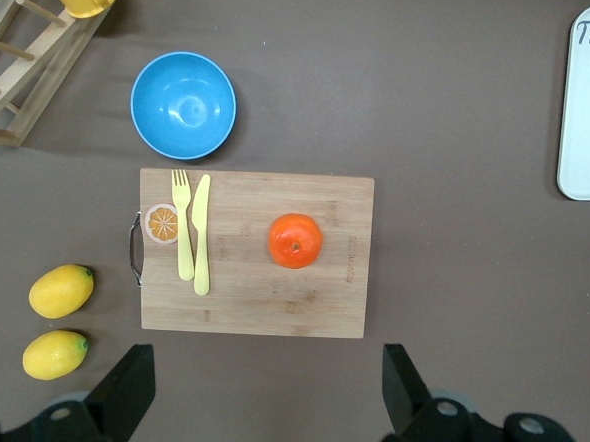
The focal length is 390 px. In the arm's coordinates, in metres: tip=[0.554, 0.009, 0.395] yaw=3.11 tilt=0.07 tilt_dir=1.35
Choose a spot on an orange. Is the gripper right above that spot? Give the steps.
Orange: pixel (294, 232)
Where the gripper would land: (290, 208)
Gap right in the picture: about 0.006 m
Gap up in the picture: about -0.023 m
Picture right, in the arm's axes = (cos(yaw), sin(yaw)) = (cos(3.11), sin(3.11)) = (-1.000, 0.032)
Picture up, in the arm's axes = (-sin(yaw), cos(yaw)) = (-0.032, -1.000)
Move = gap right * picture right + gap up * picture up = 0.006 * (-1.000, 0.032) + (-0.023) * (-0.032, -1.000) = (-0.005, 0.023) m
Goal = tip + move = (0.554, 0.009) + (-0.005, 0.023) = (0.549, 0.032) m
Distance to move = sqrt((-0.005)^2 + 0.023^2) = 0.024 m
Lined up (within 0.02 m)? 0.024 >= 0.02, so no
